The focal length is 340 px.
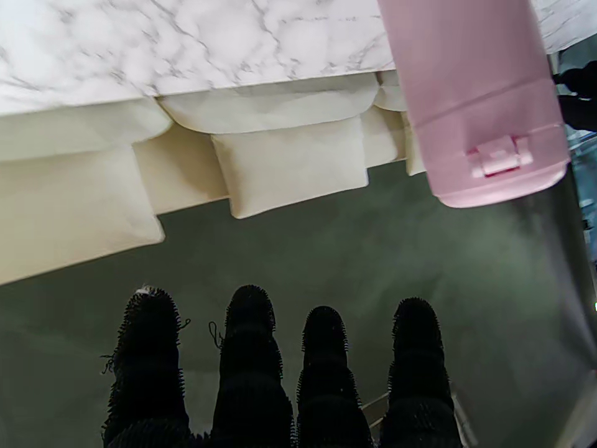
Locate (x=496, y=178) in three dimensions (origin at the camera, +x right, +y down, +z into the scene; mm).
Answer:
(87, -20, 142)

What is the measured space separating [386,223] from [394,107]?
260mm

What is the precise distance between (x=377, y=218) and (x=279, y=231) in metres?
0.241

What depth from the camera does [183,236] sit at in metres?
0.551

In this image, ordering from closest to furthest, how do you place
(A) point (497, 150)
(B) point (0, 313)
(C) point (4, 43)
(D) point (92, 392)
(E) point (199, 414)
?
1. (A) point (497, 150)
2. (C) point (4, 43)
3. (B) point (0, 313)
4. (D) point (92, 392)
5. (E) point (199, 414)

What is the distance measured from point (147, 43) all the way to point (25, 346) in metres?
0.385

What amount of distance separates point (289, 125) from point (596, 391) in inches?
58.41

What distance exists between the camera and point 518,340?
94.7 centimetres

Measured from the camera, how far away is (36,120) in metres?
0.451

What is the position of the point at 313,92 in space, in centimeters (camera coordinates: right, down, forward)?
(3.1, -25.3, 65.5)

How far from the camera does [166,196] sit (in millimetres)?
542

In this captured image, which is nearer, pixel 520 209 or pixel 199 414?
pixel 199 414

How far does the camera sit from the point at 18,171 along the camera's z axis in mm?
451

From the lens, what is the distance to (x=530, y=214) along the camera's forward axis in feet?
3.374

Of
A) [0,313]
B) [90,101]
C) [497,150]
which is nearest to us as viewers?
[497,150]

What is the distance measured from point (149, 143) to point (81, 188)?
0.374 feet

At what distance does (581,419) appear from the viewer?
1.057m

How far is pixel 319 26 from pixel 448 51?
25.1cm

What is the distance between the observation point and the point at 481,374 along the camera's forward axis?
0.841 meters

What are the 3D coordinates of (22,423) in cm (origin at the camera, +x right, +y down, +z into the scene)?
(-32.6, 23.6, 41.8)

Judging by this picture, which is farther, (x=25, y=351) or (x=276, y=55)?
(x=25, y=351)

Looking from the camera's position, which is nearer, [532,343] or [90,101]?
[90,101]

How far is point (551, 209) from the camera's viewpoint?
1102 millimetres
